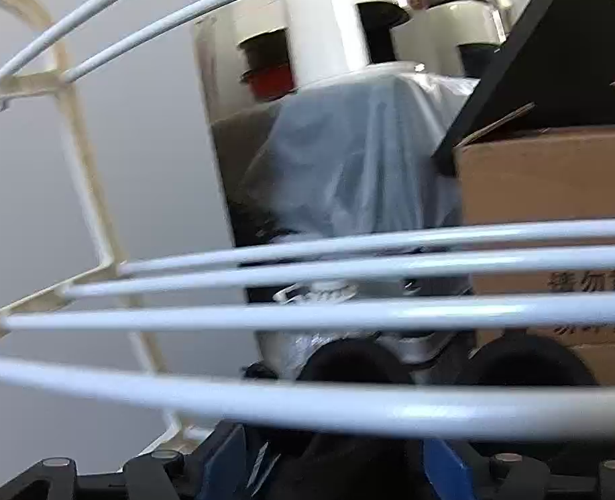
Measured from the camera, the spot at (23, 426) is 43.2 centimetres away.
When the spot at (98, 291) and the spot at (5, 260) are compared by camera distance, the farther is the spot at (5, 260).
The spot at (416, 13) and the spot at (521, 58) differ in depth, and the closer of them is the spot at (521, 58).
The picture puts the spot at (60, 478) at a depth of 7.8 centimetres.
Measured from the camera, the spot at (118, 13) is 53.5 centimetres away.
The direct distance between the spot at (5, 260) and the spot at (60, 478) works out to 44.0 centimetres.
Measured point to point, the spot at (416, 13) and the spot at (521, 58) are 56.2 centimetres apart.
